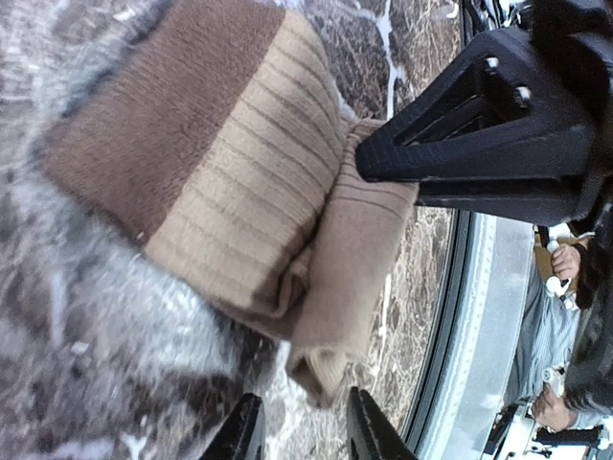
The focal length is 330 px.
At what distance from the camera does the surface at [29, 317] appear, in inches?
2.2 inches

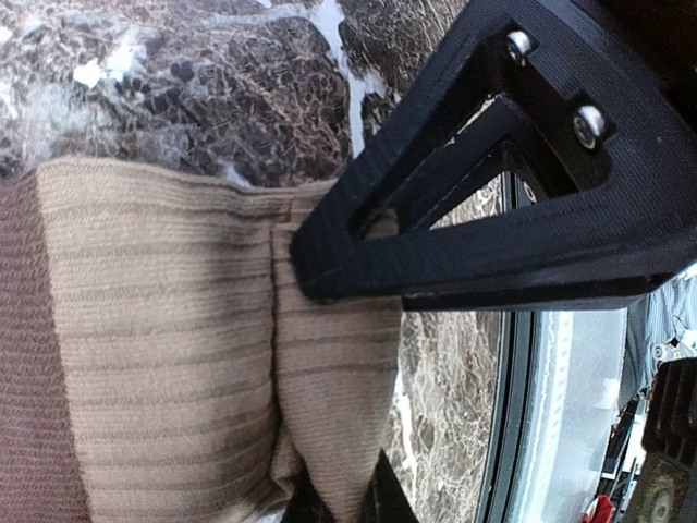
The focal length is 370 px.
At what distance from the camera does the surface at [105, 469] appear, in inches?
2.3 inches

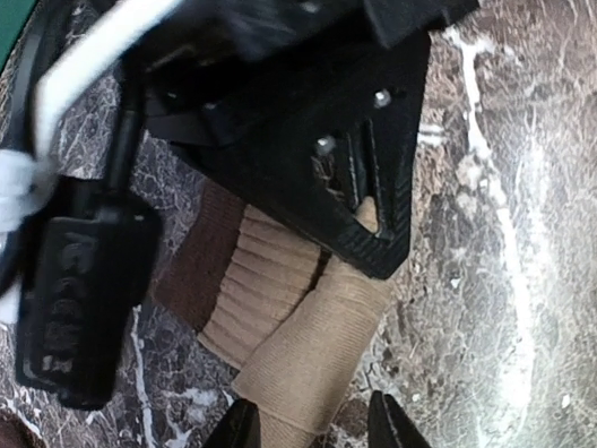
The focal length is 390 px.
At what distance from the camera does the surface at [538, 242] appear, in inches?
5.3 inches

